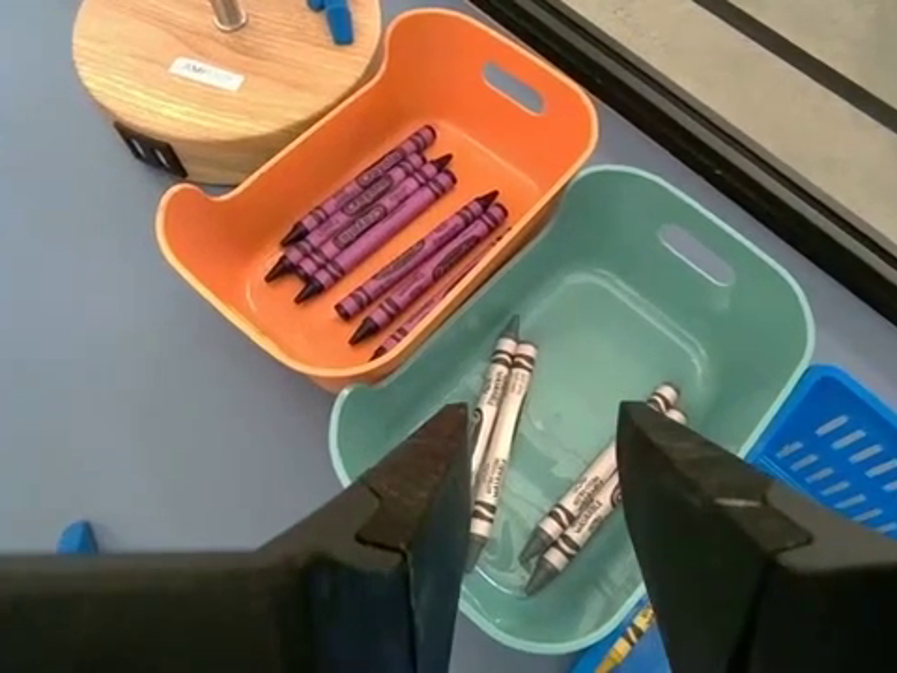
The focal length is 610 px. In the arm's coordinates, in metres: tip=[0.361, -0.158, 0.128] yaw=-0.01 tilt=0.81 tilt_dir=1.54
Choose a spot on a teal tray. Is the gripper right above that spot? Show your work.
Teal tray: at (770, 281)
Going straight down, the gripper lands at: (506, 534)
Error right in the picture ≈ 0.092 m
Error up in the picture ≈ 0.081 m
Picture right, in the arm's axes = (cos(yaw), sin(yaw)) = (cos(-0.01), sin(-0.01)) = (1.000, -0.010)
Picture up, in the arm's axes = (-sin(yaw), cos(yaw)) = (0.010, 1.000)
Move = error right × picture right + error up × picture up = 0.092 × (1.000, -0.010) + 0.081 × (0.010, 1.000) = (0.093, 0.080) m
Target = tip + move = (0.361, -0.158) + (0.093, 0.080) = (0.454, -0.078) m
Length of the move = √(0.093² + 0.080²) = 0.123 m
Lined up (within 0.02 m)? 0.123 ≥ 0.02, so no
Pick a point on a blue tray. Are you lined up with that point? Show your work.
Blue tray: at (864, 470)
Going straight down, the gripper lands at: (506, 534)
Error right in the picture ≈ 0.126 m
Error up in the picture ≈ 0.019 m
Picture right, in the arm's axes = (cos(yaw), sin(yaw)) = (cos(-0.01), sin(-0.01)) = (1.000, -0.010)
Picture up, in the arm's axes = (-sin(yaw), cos(yaw)) = (0.010, 1.000)
Move = error right × picture right + error up × picture up = 0.126 × (1.000, -0.010) + 0.019 × (0.010, 1.000) = (0.126, 0.018) m
Target = tip + move = (0.361, -0.158) + (0.126, 0.018) = (0.487, -0.140) m
Length of the move = √(0.126² + 0.018²) = 0.127 m
Lined up (within 0.02 m)? 0.127 ≥ 0.02, so no
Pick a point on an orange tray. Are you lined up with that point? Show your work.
Orange tray: at (537, 94)
Going straight down, the gripper lands at: (506, 534)
Error right in the picture ≈ 0.011 m
Error up in the picture ≈ 0.169 m
Picture right, in the arm's axes = (cos(yaw), sin(yaw)) = (cos(-0.01), sin(-0.01)) = (1.000, -0.010)
Picture up, in the arm's axes = (-sin(yaw), cos(yaw)) = (0.010, 1.000)
Move = error right × picture right + error up × picture up = 0.011 × (1.000, -0.010) + 0.169 × (0.010, 1.000) = (0.013, 0.169) m
Target = tip + move = (0.361, -0.158) + (0.013, 0.169) = (0.374, 0.011) m
Length of the move = √(0.013² + 0.169²) = 0.169 m
Lined up (within 0.02 m)? 0.169 ≥ 0.02, so no
